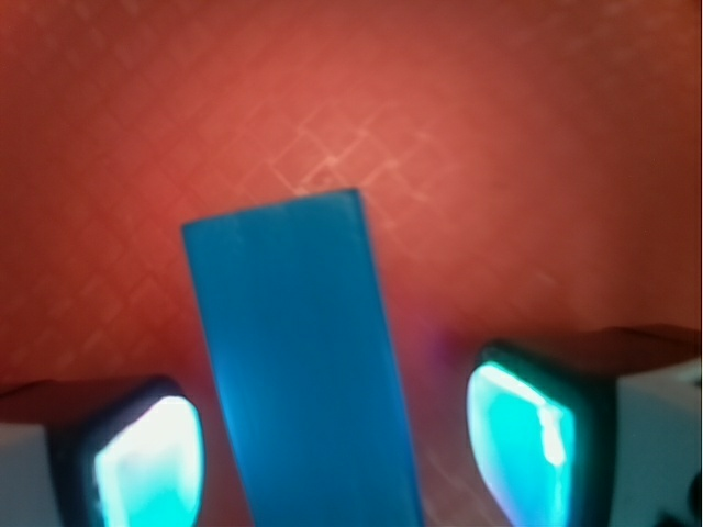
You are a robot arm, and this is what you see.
Point (152,75) appears at a camera distance of 0.090 m.
Point (101,141) appears at a camera distance of 0.092 m.
Point (167,178) appears at a camera distance of 0.091 m.
